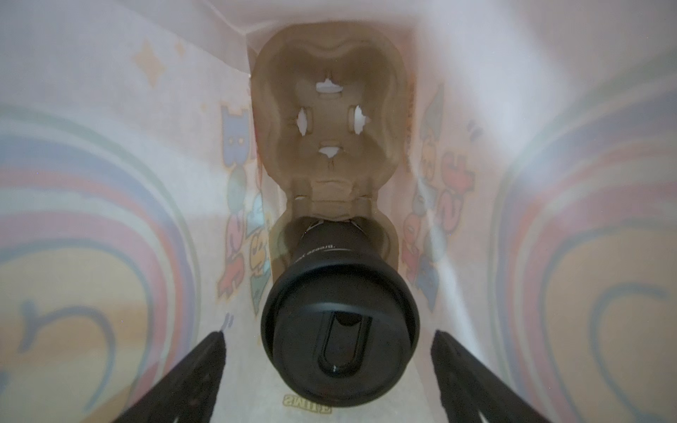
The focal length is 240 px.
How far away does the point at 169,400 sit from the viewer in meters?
0.06

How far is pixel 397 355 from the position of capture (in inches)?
4.37

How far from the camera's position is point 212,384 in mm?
85

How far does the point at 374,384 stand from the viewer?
11.5 centimetres

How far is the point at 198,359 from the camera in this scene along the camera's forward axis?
7.7cm

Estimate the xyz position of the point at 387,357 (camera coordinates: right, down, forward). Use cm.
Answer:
(2.9, 6.5, 11.2)

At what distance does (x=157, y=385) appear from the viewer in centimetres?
6.6

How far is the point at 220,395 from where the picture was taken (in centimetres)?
17.0

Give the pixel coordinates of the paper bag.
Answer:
(110, 182)

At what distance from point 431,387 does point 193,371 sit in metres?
0.19

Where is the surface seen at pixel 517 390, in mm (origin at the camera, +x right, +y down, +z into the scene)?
(109, 96, 136)

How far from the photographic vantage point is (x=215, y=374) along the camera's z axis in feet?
0.28
